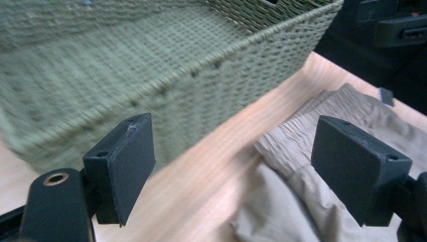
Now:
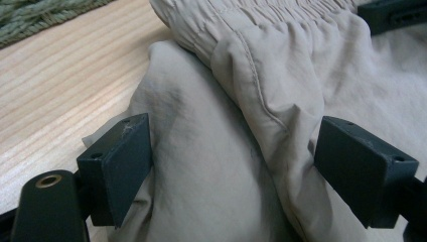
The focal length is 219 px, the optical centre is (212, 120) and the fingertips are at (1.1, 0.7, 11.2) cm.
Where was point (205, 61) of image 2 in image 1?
[285, 175]
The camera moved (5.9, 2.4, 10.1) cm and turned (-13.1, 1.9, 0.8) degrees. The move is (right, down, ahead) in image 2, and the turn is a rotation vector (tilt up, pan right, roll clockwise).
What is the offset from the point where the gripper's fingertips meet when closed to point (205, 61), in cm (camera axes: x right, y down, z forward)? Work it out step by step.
In image 1: (285, 175)
Lens distortion: small
Without the rotation = (285, 175) rotated by (13.1, -1.9, -0.8) degrees = (275, 123)
Shift in x = 275 - 205 = 70 px
Pixels from centre = 275 - 212 = 63 px
Depth = (focal length · move right - pixels from centre · move ahead) / shift = (219 · 5.9 - 63 · 10.1) / 70 = (1292.1 - 636.3) / 70 = 655.8 / 70 = 9.4 cm
Right of the camera = (x - centre x) · depth / focal length = (205 - 212) · 9.4 / 219 = -0.3 cm
Down from the camera = (y - centre y) · depth / focal length = (61 - 120) · 9.4 / 219 = -2.5 cm
Offset = (right, down, depth) - fingertips = (-0.3, -2.5, 9.4) - (1.1, 0.7, 11.2) = (-1.4, -3.2, -1.8) cm
Is that point where the fingertips would close? no
